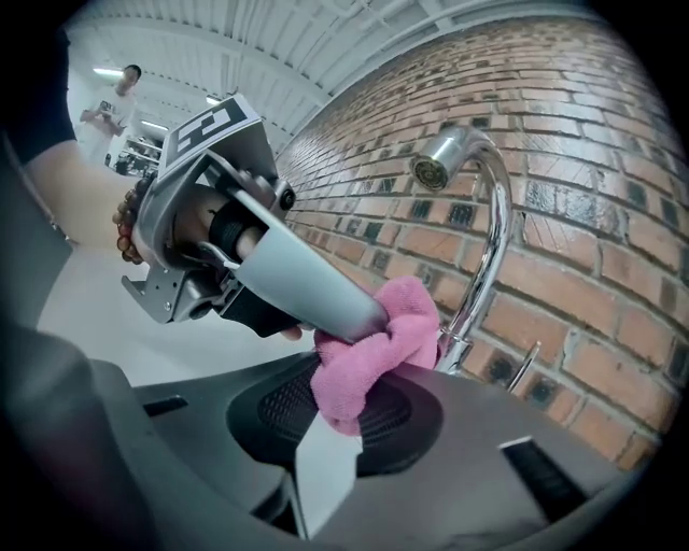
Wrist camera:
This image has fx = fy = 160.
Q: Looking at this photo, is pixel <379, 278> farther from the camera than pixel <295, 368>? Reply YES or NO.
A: YES
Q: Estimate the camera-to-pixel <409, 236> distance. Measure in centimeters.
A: 29.0
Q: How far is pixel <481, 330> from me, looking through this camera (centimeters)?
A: 16.9
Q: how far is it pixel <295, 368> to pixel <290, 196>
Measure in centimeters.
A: 13.4
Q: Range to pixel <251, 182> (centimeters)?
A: 9.7
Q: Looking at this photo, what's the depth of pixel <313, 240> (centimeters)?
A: 56.7
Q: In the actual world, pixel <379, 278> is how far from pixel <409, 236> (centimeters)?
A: 10.1
